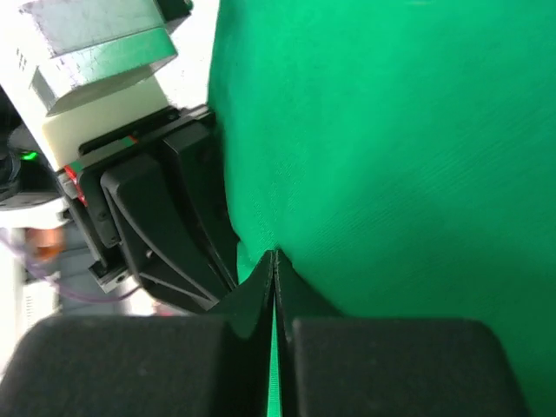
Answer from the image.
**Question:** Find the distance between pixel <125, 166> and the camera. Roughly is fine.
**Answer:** about 0.14 metres

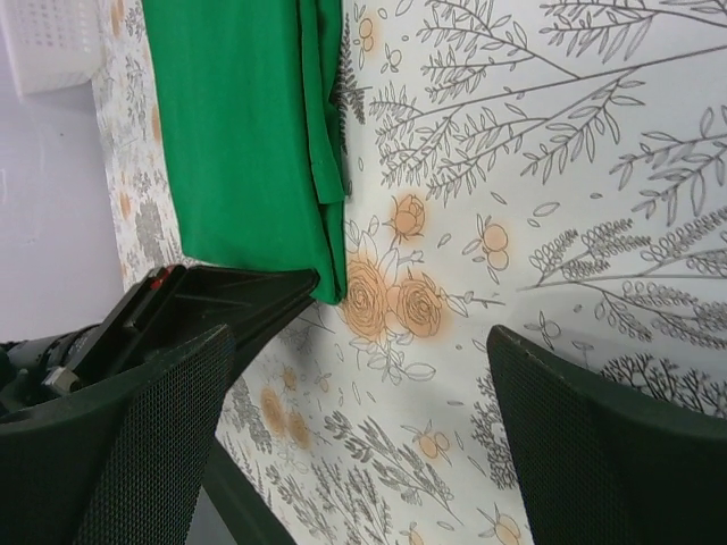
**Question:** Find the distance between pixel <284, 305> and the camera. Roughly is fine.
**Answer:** about 0.24 metres

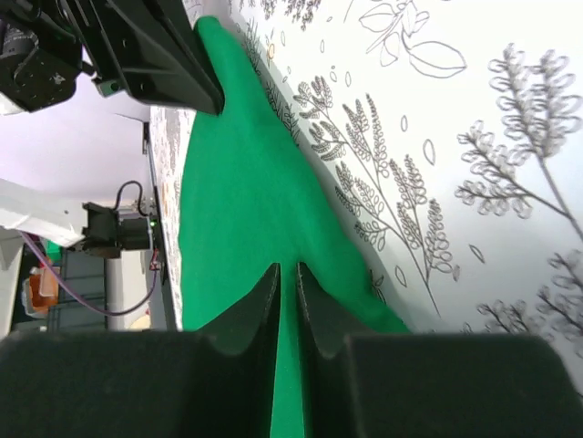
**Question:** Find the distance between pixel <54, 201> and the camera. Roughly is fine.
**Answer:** about 0.55 metres

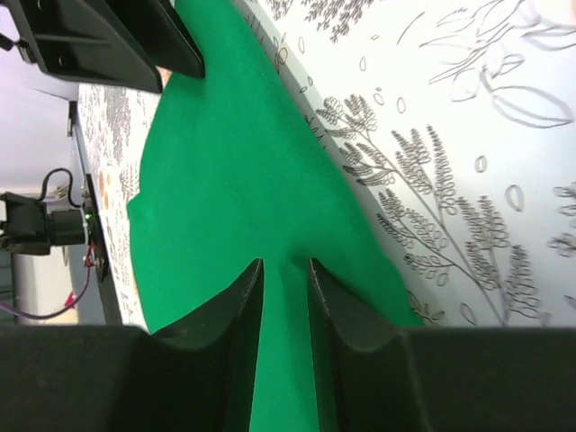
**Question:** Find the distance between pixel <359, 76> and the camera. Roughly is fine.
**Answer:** about 0.13 metres

